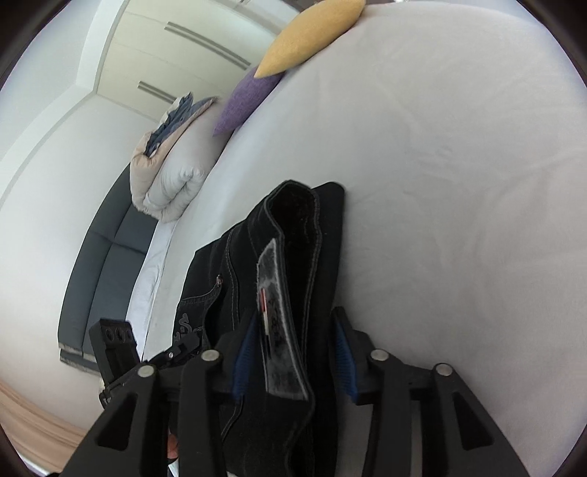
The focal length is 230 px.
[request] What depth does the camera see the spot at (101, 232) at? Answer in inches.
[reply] The distance from the camera to the spot at (101, 232) comes out to 55.1 in.
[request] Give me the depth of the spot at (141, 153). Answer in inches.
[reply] The camera sees the spot at (141, 153) at a depth of 35.4 in.
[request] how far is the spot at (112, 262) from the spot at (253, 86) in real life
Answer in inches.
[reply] Measured point to point, the spot at (253, 86) and the spot at (112, 262) are 64.4 in apart.
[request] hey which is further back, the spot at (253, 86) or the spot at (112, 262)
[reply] In this photo, of the spot at (253, 86) and the spot at (112, 262), the more distant one is the spot at (112, 262).
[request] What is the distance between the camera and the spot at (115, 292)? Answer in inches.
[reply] The spot at (115, 292) has a depth from the camera of 52.8 in.
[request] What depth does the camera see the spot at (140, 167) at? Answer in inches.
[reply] The spot at (140, 167) has a depth from the camera of 36.4 in.
